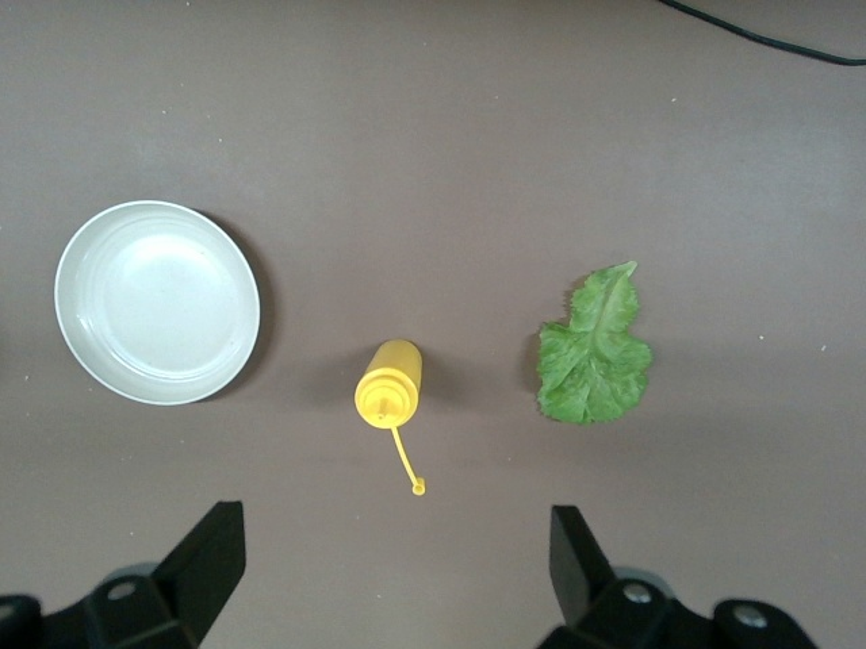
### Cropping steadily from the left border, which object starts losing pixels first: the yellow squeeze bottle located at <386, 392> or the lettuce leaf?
the yellow squeeze bottle

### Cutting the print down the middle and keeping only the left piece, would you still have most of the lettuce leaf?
no

